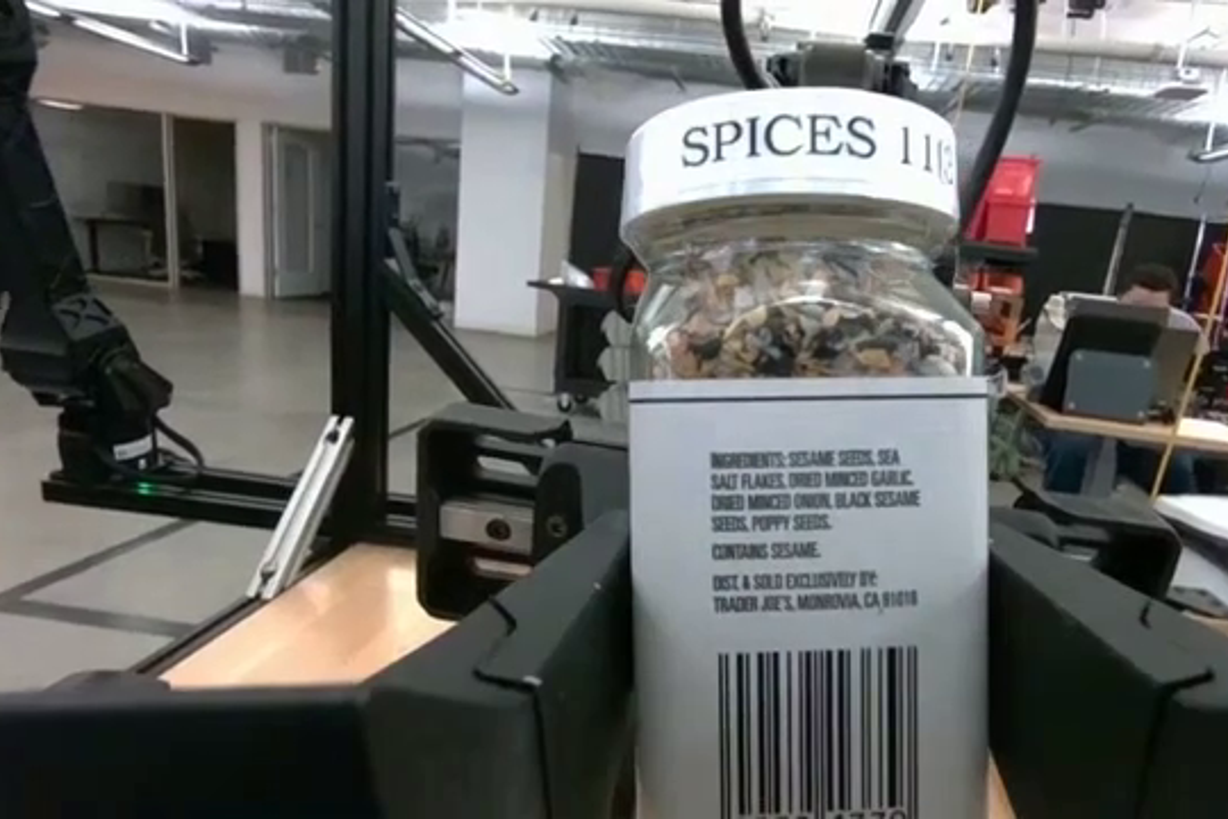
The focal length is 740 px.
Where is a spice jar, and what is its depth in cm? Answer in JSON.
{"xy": [790, 214], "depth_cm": 8.2}
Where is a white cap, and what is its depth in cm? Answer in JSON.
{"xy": [785, 146], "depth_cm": 8.0}
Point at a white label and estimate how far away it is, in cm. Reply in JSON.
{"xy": [810, 481], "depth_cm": 8.0}
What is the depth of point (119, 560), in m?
2.167
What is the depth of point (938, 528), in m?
0.081
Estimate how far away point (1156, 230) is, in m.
4.152
